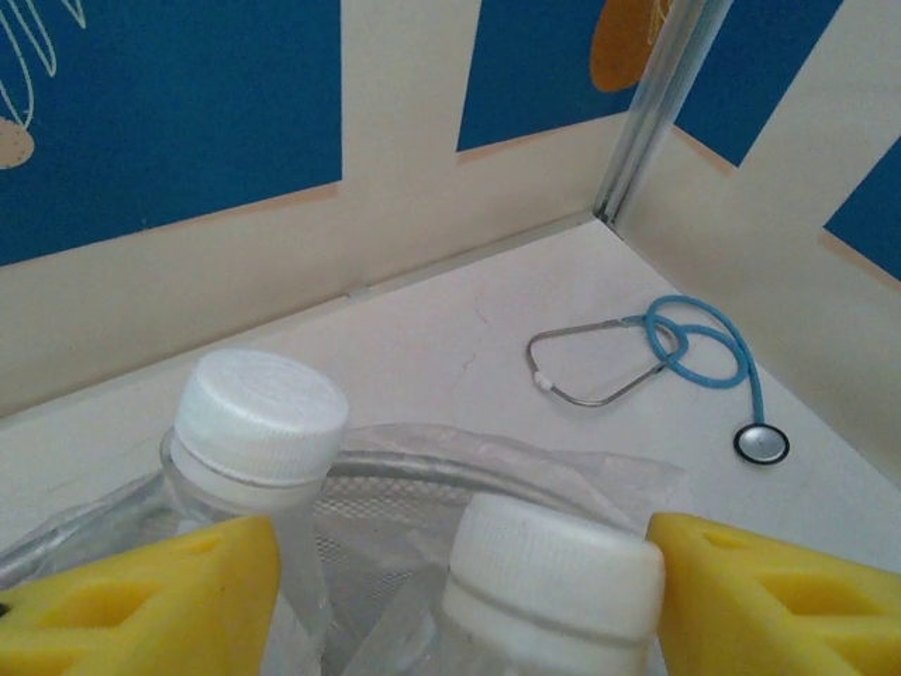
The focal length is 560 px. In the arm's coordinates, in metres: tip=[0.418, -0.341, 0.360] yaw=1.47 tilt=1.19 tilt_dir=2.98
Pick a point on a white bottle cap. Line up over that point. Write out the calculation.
White bottle cap: pixel (561, 590)
Going straight down, the gripper lands at: (460, 543)
Offset right in the image: about 0.013 m
Offset up in the image: about -0.010 m
Image right, in the arm's axes = (cos(yaw), sin(yaw)) = (cos(1.47), sin(1.47)) = (0.101, 0.995)
Image up, in the arm's axes = (-sin(yaw), cos(yaw)) = (-0.995, 0.101)
Move = offset right * image right + offset up * image up = 0.013 * (0.101, 0.995) + (-0.010) * (-0.995, 0.101) = (0.011, 0.012) m
Goal = tip + move = (0.418, -0.341) + (0.011, 0.012) = (0.429, -0.329) m
Distance to move = sqrt(0.011^2 + 0.012^2) = 0.016 m
Already lined up (within 0.02 m)? 0.016 < 0.02, so yes
